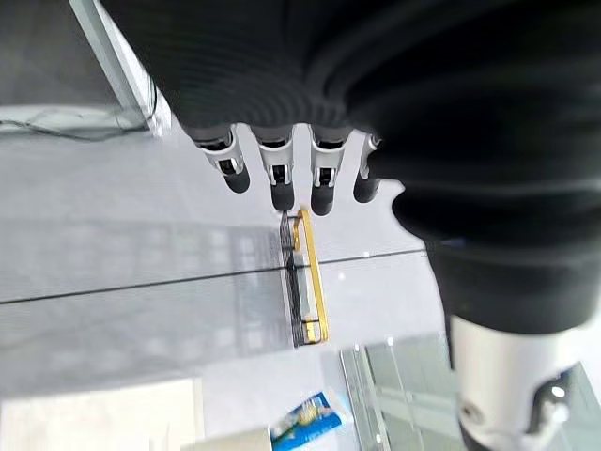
I want to know how far the spot at pixel 232,393 is from the spot at pixel 561,328. [centimeters] Answer: approximately 63.2 cm
I want to know how far the spot at pixel 557,131 is from the spot at pixel 279,206. [centimeters] Answer: approximately 14.2 cm
I want to know how far the spot at pixel 109,285 is from the spot at pixel 115,224. [centimeters] Answer: approximately 13.5 cm
